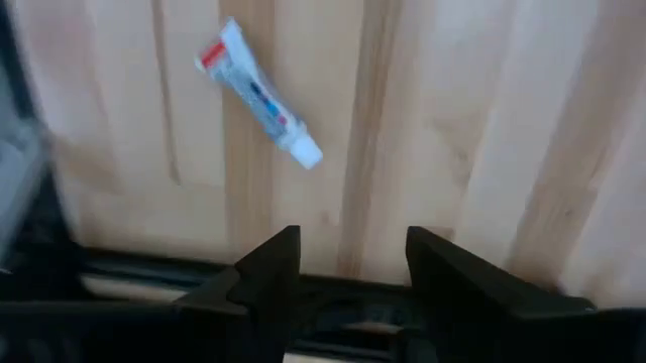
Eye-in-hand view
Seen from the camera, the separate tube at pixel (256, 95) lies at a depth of 20.4 cm.
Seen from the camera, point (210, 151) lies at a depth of 24.1 cm.
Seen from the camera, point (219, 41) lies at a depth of 20.6 cm.
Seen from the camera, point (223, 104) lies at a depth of 22.7 cm.
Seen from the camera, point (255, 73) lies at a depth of 20.3 cm.
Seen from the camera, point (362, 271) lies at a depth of 26.8 cm.
